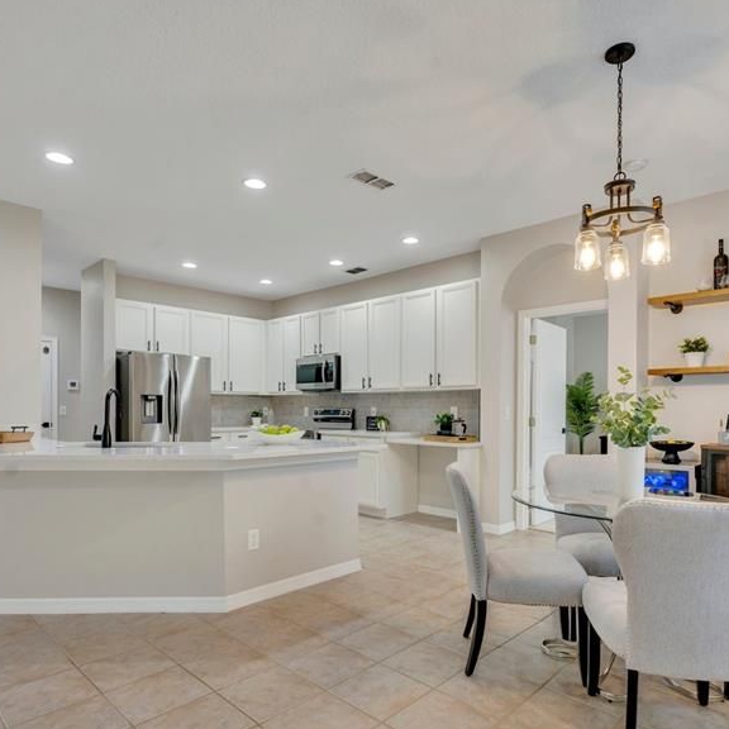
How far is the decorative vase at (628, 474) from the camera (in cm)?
239.5
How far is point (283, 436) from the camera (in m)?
3.81
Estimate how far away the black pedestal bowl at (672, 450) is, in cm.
387.5
